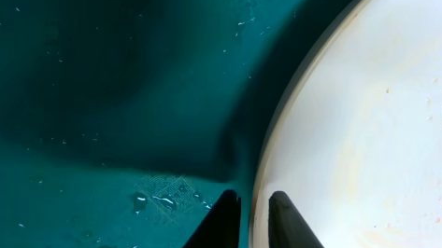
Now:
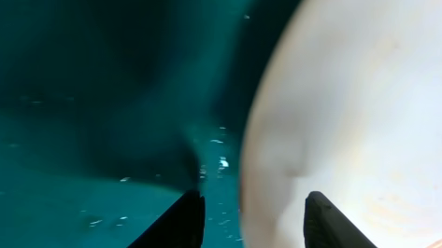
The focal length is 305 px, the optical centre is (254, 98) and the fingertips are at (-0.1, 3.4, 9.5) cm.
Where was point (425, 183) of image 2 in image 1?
[417, 211]
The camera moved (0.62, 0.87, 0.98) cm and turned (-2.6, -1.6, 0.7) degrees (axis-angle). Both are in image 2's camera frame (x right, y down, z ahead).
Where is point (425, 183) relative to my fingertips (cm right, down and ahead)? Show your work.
In image 1: (417, 211)
Lens distortion: small, but the point shifts too little to triangulate reliably
Depth: about 12.7 cm
Right of the camera = (x - centre x) * depth / focal length = (425 - 254) * 12.7 / 305 = 7.1 cm
Down from the camera = (y - centre y) * depth / focal length = (183 - 98) * 12.7 / 305 = 3.5 cm
From the fingertips = (right, down, depth) - fingertips = (7.1, 3.5, 12.7) - (-0.1, 3.4, 9.5) = (7.2, 0.1, 3.2) cm
Would the fingertips close on that exact spot? no
